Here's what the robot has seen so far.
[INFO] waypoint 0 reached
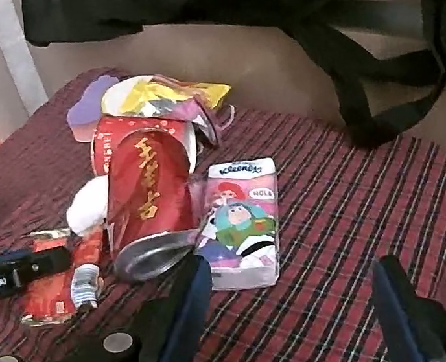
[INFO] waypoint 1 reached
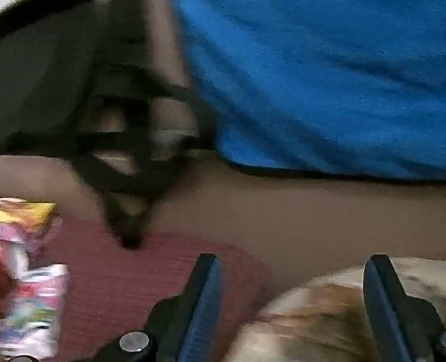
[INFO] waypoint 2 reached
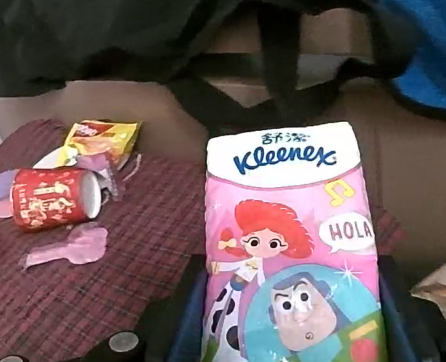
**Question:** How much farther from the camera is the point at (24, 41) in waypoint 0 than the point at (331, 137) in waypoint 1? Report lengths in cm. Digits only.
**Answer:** 56.0

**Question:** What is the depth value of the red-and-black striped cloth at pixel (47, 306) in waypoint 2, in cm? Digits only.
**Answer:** 30.9

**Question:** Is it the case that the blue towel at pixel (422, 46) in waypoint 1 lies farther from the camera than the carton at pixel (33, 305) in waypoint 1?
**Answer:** no

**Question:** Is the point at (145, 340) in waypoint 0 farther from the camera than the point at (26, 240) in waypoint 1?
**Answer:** no

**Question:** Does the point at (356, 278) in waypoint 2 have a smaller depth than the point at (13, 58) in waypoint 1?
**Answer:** yes

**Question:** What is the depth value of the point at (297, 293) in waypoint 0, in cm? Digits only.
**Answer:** 23.6

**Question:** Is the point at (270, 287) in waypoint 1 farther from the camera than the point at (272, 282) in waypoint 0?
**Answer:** yes

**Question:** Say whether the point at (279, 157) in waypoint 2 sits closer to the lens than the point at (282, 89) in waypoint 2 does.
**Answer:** yes

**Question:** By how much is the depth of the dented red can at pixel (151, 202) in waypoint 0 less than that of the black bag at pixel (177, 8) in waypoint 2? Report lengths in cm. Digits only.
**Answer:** 5.2

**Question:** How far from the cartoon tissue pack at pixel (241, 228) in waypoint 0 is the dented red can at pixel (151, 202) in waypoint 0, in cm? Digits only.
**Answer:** 6.0

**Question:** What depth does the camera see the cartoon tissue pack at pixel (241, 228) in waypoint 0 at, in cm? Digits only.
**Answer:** 25.7

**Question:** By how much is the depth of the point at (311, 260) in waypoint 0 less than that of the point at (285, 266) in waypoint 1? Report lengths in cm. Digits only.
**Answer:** 11.3

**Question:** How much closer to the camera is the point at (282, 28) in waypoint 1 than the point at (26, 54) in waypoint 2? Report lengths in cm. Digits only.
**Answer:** 27.1

